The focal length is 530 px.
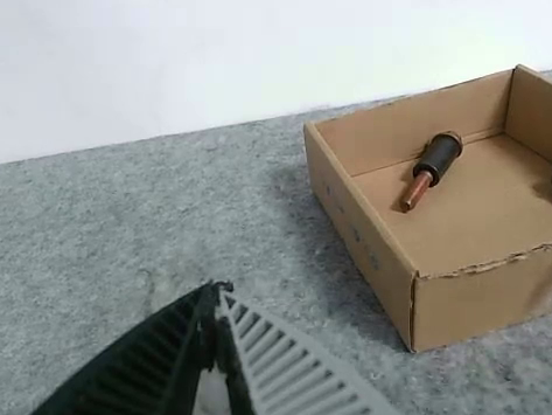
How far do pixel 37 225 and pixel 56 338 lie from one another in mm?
123

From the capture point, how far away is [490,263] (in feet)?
0.73

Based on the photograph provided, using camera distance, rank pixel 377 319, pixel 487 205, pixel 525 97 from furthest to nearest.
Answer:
pixel 525 97, pixel 487 205, pixel 377 319

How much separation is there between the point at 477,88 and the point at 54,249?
30.1 centimetres

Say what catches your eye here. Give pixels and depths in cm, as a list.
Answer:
- white wall (219, 14): 41.1 cm
- cardboard box (364, 221): 26.1 cm

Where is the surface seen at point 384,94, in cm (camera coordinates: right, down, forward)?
(9.2, -9.6, 45.5)

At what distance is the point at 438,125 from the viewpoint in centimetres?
35.9

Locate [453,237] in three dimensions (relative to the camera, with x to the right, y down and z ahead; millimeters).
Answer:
(99, 17, 301)

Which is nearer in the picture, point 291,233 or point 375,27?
point 291,233

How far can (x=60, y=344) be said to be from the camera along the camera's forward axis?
0.915 ft

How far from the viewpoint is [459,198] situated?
12.92 inches

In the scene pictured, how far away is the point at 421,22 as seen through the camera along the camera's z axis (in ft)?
1.39

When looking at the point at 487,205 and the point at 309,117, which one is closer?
the point at 487,205

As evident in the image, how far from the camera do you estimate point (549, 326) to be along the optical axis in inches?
9.76

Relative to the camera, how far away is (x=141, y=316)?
0.941ft

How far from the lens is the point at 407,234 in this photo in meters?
0.31

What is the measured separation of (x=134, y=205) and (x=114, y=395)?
11.89 inches

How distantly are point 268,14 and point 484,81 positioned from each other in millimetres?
168
